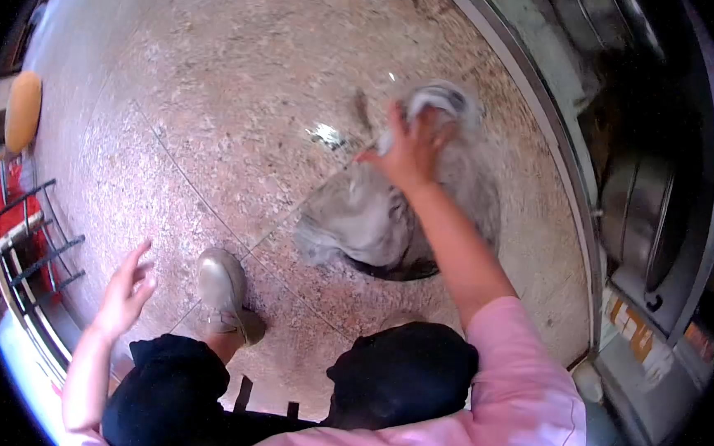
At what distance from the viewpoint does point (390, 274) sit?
0.470 meters

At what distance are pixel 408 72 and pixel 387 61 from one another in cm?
3.7

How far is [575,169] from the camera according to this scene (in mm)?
337

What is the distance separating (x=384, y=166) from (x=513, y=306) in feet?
0.908

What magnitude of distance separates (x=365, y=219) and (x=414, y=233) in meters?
0.089

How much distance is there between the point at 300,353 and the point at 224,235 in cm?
34.6

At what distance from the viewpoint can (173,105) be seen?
35.4cm

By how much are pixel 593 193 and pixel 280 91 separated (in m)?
0.621

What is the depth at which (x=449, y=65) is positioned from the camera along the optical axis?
0.337 m

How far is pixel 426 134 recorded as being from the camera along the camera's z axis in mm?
360

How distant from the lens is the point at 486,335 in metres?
0.225

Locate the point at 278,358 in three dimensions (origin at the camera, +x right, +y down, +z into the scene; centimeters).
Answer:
(-20.9, 36.0, 58.1)

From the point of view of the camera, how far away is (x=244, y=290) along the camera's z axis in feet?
1.604

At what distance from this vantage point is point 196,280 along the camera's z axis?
1.630ft

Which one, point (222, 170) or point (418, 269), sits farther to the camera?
point (418, 269)

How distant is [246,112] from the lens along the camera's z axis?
36.7 cm

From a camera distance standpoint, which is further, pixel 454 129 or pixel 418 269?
pixel 418 269

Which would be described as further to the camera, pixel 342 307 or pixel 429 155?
pixel 342 307

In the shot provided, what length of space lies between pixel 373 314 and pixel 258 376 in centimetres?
43.9

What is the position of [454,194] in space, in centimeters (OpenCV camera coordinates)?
(16.5, -4.7, 40.8)

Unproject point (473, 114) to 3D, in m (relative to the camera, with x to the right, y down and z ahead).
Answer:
(0.197, -0.180, 0.365)
